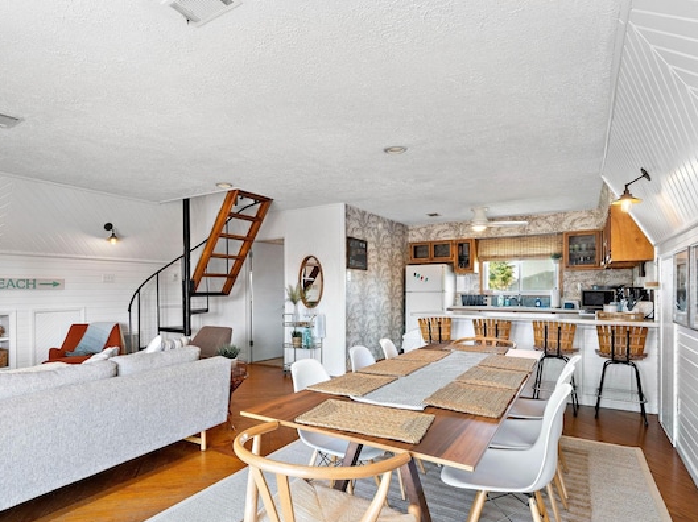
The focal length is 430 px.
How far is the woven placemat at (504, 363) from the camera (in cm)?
277.5
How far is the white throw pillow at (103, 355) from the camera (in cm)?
335.2
